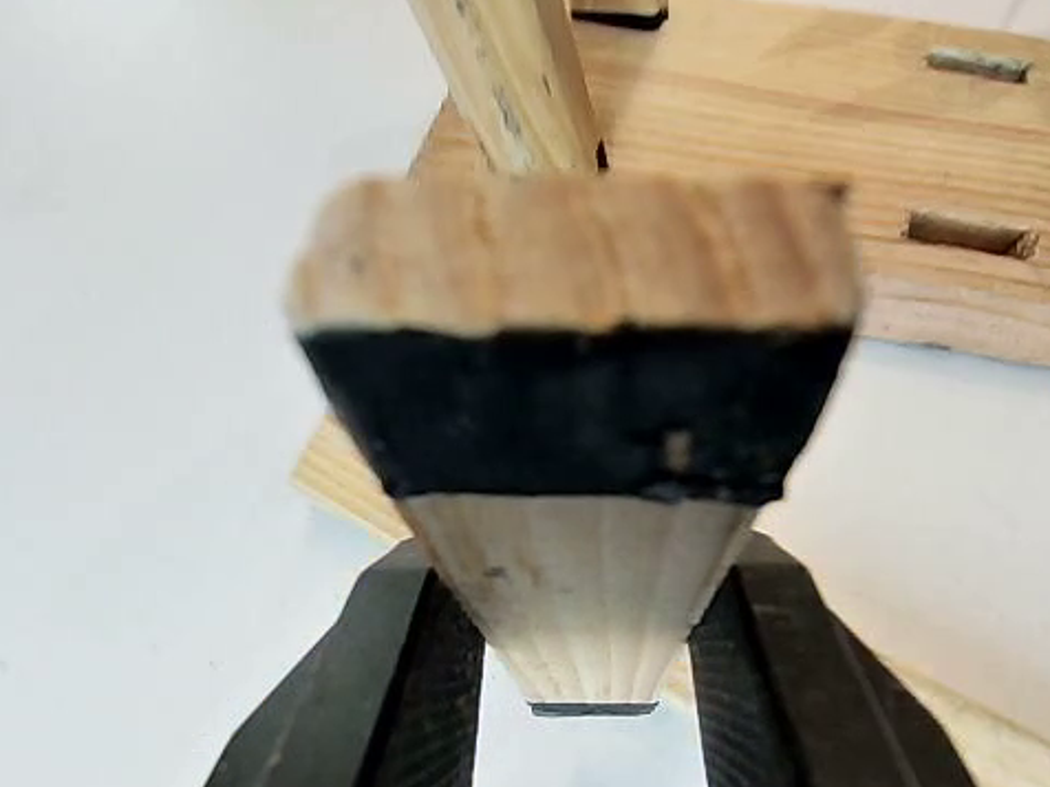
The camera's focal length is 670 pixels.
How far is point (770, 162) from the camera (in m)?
0.230
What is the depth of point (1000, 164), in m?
0.222
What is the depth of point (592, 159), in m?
0.220
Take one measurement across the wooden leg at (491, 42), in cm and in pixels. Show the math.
Real size ≈ 3.6 cm
Opposite edges: (440, 58), (567, 21)
Size in pixels = √((567 − 440)² + (58 − 21)²) = 132 px
